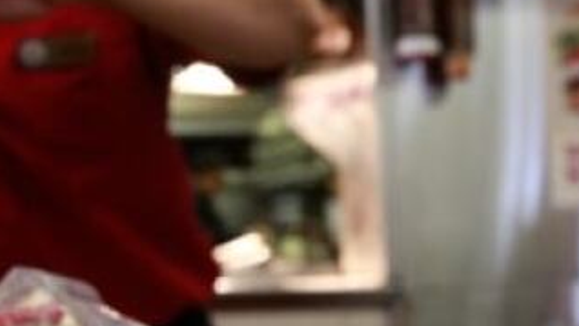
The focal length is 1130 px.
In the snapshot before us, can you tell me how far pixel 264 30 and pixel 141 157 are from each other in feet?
0.59

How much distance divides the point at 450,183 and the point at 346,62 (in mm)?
347

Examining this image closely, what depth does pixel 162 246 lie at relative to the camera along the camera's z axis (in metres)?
1.04

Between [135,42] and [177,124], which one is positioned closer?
[135,42]

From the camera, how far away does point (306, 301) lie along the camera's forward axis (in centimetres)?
218

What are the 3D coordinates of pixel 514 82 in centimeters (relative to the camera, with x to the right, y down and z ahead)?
(48, -17, 243)

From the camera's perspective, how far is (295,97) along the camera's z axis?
257cm

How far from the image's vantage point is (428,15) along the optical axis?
2.31 m

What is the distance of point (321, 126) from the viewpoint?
251cm

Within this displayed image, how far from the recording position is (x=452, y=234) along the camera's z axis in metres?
2.36

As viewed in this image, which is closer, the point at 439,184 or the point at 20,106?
the point at 20,106

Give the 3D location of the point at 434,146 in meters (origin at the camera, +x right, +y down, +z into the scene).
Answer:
(0.30, -0.03, 2.36)

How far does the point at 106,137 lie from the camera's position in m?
1.03

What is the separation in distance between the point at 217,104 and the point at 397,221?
0.48 metres

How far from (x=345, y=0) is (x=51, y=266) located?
1.58m

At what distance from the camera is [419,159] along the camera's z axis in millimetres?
2346

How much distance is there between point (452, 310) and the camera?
7.68ft

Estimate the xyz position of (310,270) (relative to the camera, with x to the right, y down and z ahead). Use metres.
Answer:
(0.04, 0.22, 2.40)

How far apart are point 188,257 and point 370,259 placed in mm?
1324

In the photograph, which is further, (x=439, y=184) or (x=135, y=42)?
(x=439, y=184)

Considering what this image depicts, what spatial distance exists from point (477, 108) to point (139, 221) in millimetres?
1476
